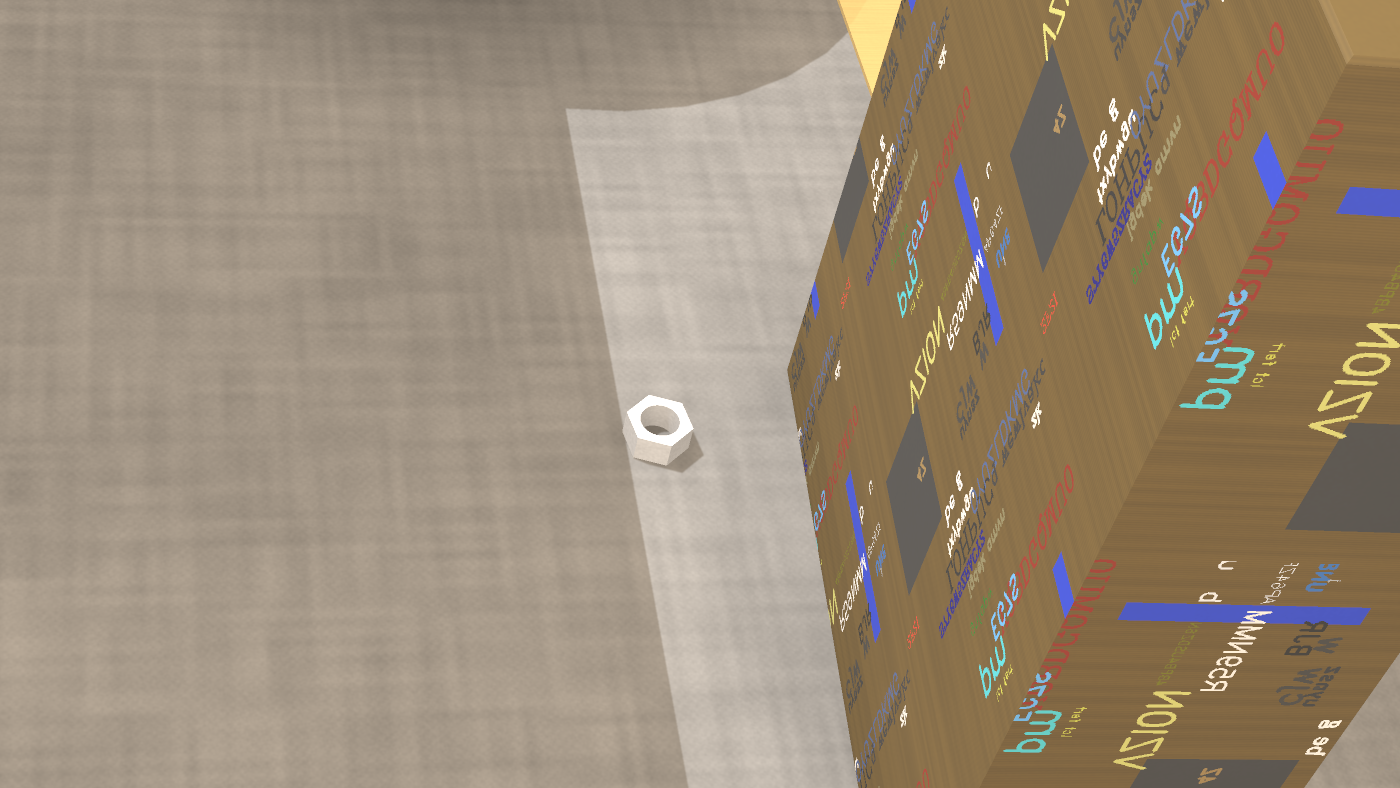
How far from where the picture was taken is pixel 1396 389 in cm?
30.0

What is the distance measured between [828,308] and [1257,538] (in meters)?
0.17

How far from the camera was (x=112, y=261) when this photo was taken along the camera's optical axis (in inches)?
19.51

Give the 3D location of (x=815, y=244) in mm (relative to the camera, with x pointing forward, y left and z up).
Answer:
(539, -28, 36)

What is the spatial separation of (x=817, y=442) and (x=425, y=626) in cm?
9.3

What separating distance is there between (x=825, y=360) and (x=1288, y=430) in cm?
18.0

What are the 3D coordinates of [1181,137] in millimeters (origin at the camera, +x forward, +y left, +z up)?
(299, -64, 34)

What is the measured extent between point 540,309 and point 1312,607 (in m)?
0.22

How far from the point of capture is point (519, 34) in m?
0.57

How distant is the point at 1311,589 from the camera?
334 mm

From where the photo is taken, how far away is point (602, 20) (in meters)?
0.58

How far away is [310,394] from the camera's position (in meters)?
0.48

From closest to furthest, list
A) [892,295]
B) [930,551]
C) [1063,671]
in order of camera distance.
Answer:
1. [1063,671]
2. [930,551]
3. [892,295]

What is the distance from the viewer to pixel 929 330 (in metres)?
0.41

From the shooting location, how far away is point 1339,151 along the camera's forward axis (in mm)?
265

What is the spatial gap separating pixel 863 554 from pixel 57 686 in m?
0.15

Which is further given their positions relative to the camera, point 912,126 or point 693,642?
point 693,642

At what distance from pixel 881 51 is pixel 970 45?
0.20 meters

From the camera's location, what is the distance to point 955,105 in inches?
15.57

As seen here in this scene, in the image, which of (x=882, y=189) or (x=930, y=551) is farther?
(x=882, y=189)

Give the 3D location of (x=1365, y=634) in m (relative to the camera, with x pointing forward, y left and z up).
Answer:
(0.345, -0.102, -0.037)

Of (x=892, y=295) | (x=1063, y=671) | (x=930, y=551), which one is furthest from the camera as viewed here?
(x=892, y=295)
